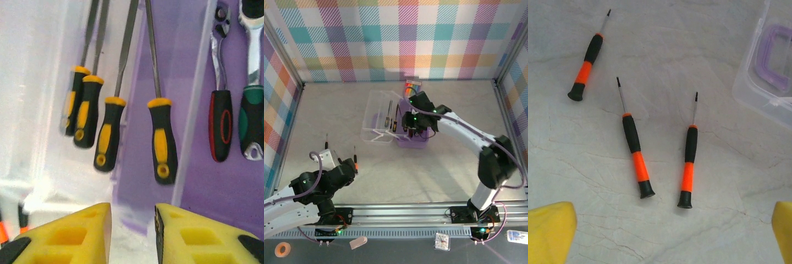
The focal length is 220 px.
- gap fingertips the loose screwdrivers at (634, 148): 14.7 cm
